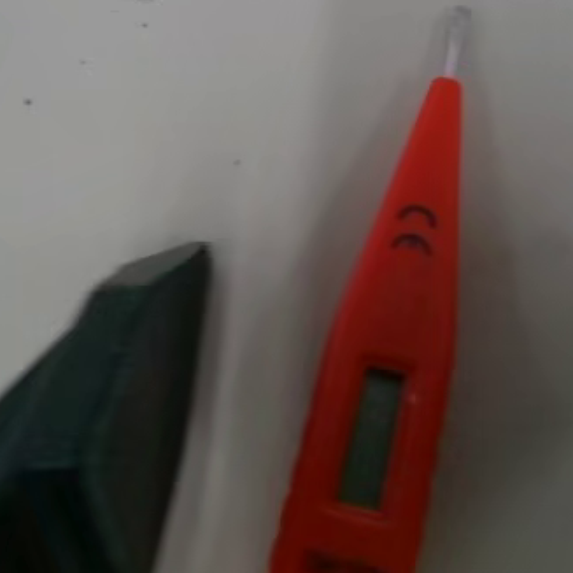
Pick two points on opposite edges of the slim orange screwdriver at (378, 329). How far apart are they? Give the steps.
True span ≈ 1.5 cm
Opposite edges: (334, 318), (454, 349)
Span in the image = √((454 − 334)² + (349 − 318)²) = 124 px
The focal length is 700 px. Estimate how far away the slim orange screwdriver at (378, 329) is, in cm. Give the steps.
Depth = focal length × true span / span in the image = 700 × 1.5 / 124 = 8.5 cm
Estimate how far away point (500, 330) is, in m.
0.100
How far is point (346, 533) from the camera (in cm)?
7.8
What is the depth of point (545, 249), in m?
0.104
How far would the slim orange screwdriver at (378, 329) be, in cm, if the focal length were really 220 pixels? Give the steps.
Depth = focal length × true span / span in the image = 220 × 1.5 / 124 = 2.7 cm
